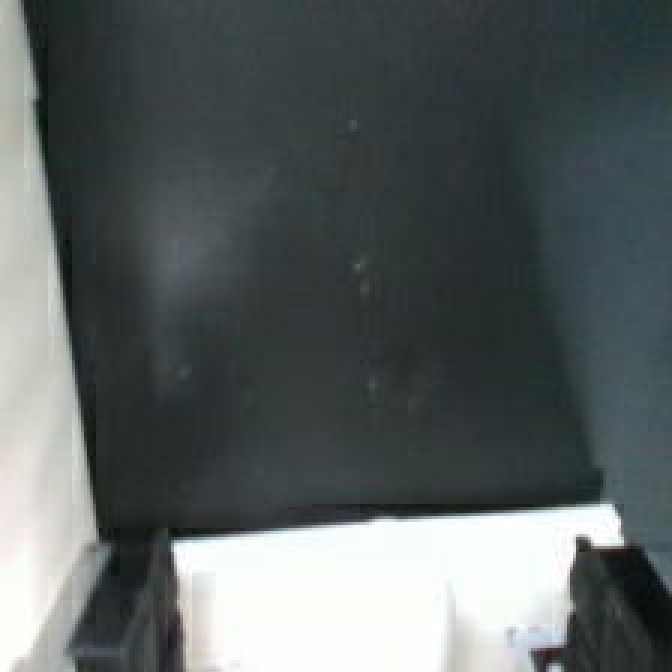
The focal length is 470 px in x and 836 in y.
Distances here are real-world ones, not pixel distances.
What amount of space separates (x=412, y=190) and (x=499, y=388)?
0.032 meters

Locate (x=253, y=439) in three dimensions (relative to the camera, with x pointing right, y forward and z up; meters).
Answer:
(-0.018, 0.097, -0.013)

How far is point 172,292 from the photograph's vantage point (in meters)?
0.088

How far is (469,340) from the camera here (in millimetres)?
96

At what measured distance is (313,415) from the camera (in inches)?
3.82

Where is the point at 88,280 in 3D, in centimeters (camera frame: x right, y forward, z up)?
(-4.6, 8.6, 0.5)

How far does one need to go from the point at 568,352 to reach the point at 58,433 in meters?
0.100

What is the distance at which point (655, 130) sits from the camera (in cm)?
8.9

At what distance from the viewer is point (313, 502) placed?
10.0cm

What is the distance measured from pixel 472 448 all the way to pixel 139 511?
7.0cm

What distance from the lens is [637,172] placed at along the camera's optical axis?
0.297 feet

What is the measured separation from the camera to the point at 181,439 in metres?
0.096

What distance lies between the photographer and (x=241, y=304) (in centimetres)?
9.0

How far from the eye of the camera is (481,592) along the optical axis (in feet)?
0.284

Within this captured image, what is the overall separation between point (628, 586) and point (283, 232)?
0.066 metres

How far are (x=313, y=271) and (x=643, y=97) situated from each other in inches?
2.48

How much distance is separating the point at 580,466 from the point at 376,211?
2.30 inches

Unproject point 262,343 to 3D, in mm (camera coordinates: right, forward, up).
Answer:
(-15, 92, -1)
